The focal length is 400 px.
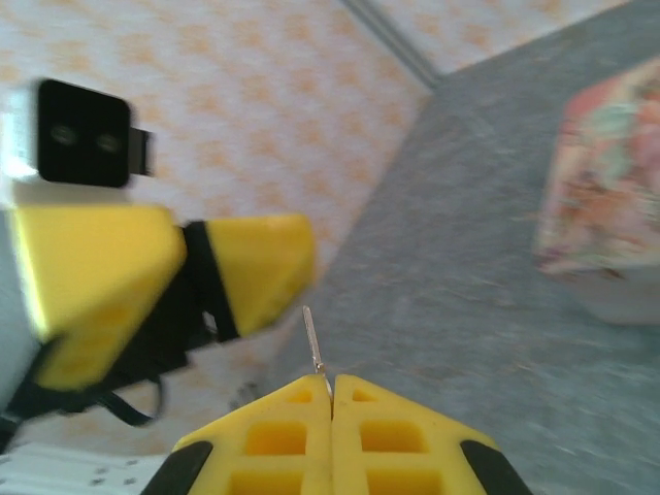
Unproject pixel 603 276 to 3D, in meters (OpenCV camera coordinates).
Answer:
(0.167, 0.020, 0.247)

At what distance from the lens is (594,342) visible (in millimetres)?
307

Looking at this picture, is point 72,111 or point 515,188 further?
point 515,188

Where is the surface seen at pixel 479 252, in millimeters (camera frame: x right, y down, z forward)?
(166, 9, 460)

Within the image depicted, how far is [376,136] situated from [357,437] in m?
0.81

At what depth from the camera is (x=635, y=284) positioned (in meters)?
0.24

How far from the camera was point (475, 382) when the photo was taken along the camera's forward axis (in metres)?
0.37

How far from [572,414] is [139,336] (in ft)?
0.98

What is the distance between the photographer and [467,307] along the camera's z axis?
1.404ft

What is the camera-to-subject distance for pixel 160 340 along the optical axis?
0.559ft

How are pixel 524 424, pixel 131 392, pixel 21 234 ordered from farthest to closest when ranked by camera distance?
pixel 131 392 > pixel 524 424 > pixel 21 234

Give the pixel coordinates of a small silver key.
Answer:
(311, 341)

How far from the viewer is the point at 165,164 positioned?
67.4cm

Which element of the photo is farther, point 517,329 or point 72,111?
point 517,329

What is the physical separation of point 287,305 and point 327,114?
26.04 inches

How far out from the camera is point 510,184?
1.569 ft

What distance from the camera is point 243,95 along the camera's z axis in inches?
28.10

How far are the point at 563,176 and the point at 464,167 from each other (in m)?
0.28
